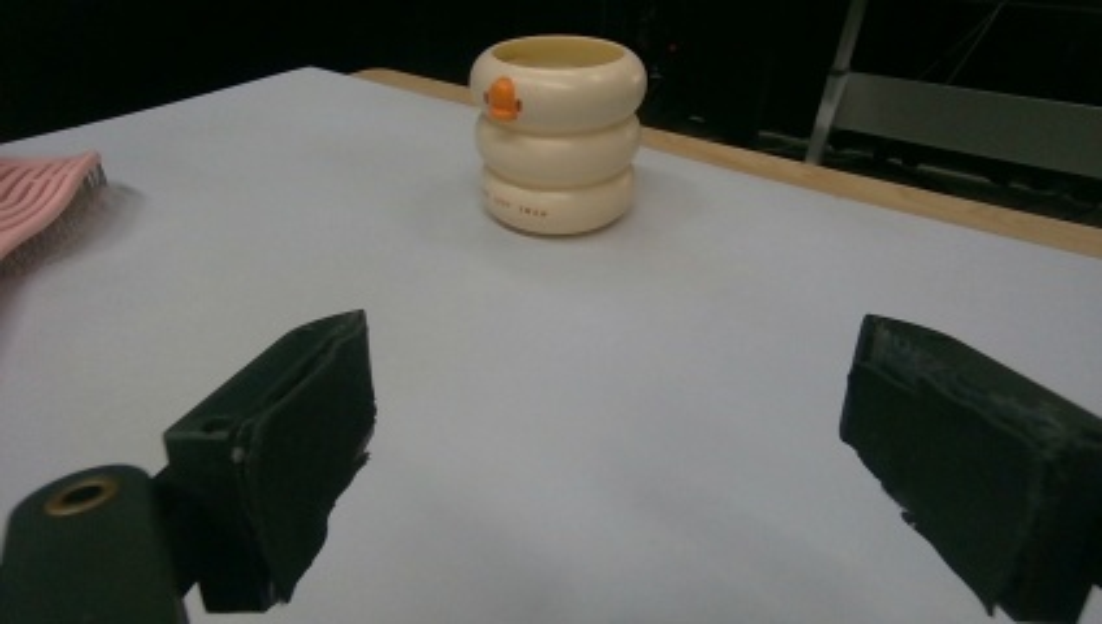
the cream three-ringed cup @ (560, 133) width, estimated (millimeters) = 96
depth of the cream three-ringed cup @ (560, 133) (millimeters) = 308
